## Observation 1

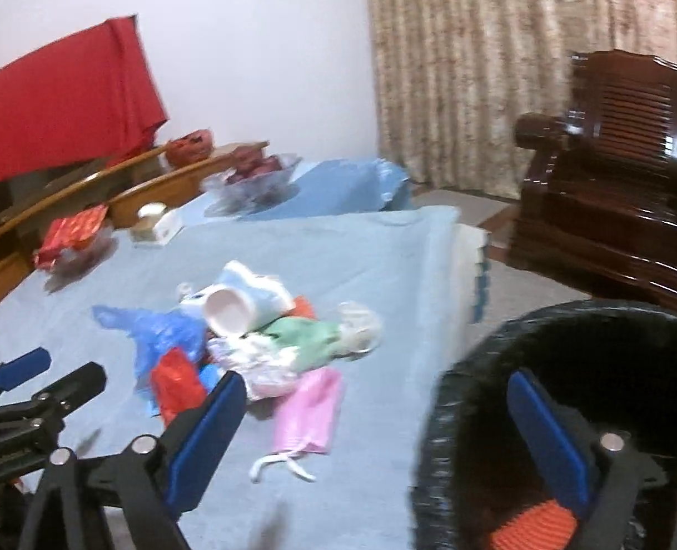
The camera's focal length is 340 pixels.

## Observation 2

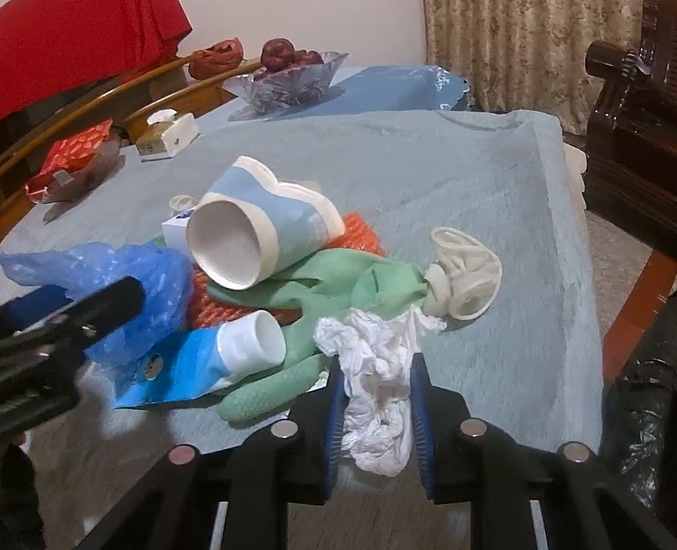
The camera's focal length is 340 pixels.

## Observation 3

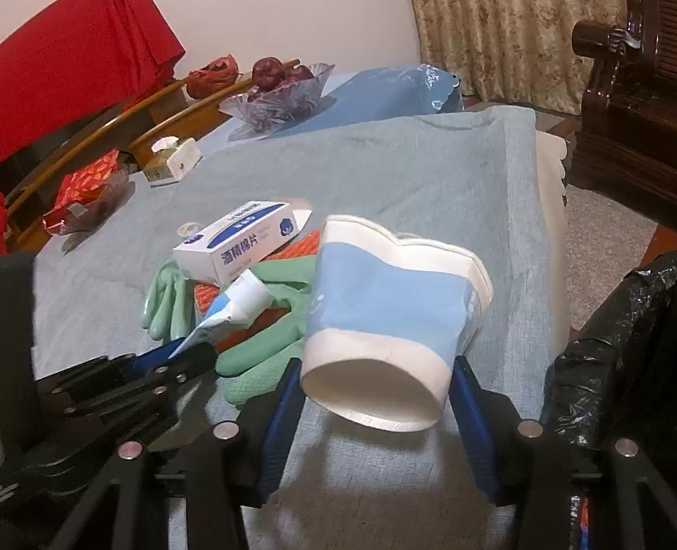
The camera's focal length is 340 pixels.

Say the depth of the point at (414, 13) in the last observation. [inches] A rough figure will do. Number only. 76
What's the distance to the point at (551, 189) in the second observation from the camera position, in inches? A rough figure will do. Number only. 8
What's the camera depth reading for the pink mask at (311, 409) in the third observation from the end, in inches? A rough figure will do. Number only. 10
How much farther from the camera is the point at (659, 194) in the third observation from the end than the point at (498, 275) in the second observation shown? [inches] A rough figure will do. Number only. 31
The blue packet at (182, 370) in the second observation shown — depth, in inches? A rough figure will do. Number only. 7
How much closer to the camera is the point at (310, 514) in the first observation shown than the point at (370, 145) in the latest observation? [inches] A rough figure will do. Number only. 8
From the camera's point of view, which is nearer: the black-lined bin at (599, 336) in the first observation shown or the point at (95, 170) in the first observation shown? black-lined bin at (599, 336) in the first observation shown
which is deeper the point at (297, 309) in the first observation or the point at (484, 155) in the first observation point at (484, 155) in the first observation
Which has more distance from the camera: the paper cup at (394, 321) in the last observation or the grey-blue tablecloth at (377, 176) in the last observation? grey-blue tablecloth
